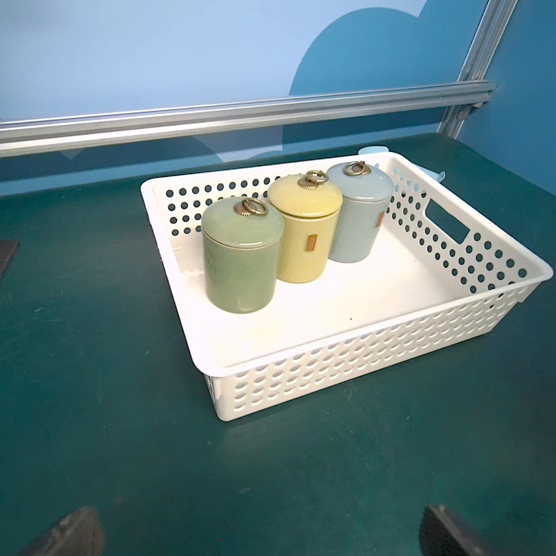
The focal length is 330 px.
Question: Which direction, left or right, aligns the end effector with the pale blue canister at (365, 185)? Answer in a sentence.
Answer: Relative to my fingers, the pale blue canister at (365, 185) is on my right.

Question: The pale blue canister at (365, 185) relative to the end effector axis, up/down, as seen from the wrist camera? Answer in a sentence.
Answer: Looking through the wrist camera, the vertical separation between the gripper's forward line and the pale blue canister at (365, 185) is 5.0 cm up.

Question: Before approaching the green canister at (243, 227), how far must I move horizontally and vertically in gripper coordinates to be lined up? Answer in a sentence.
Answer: The in-plane displacement from the gripper axis to the green canister at (243, 227) amounts to 1.6 cm left and 2.5 cm up.

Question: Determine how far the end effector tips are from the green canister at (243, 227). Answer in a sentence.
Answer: The separation between the fingertips and the green canister at (243, 227) measures 24.3 cm.

